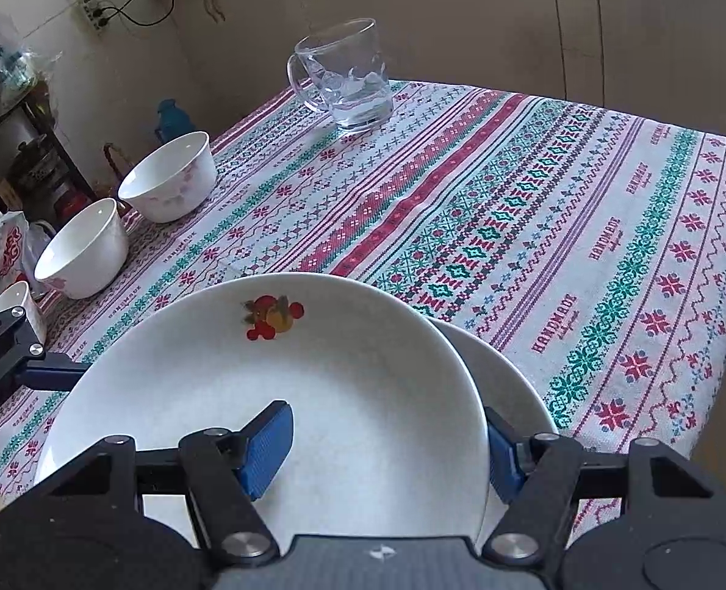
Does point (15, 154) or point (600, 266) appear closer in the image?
point (600, 266)

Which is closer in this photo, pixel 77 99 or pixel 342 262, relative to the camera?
pixel 342 262

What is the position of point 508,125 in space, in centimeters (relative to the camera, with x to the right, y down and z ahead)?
(12.3, -14.6, 35.6)

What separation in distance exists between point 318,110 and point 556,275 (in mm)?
364

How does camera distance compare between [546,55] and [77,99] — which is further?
[77,99]

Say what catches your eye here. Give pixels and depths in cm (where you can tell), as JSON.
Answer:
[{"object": "patterned tablecloth", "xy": [550, 207], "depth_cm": 27.4}, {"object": "glass mug", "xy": [346, 73]}]

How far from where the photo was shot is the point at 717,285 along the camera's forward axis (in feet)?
0.635

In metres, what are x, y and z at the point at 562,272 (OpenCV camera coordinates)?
(0.111, -0.013, 0.237)

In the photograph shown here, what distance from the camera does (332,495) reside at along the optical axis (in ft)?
0.455

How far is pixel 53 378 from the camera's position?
17.4 cm

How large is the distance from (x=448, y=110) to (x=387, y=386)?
32.8cm

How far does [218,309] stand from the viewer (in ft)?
0.602

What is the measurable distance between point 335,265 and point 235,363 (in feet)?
0.438

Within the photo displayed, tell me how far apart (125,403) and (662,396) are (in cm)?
23.4

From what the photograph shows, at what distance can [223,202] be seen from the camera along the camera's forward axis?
1.355 feet

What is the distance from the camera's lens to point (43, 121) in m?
1.131

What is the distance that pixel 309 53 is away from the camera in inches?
14.22

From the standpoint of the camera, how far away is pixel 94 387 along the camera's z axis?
0.531 feet
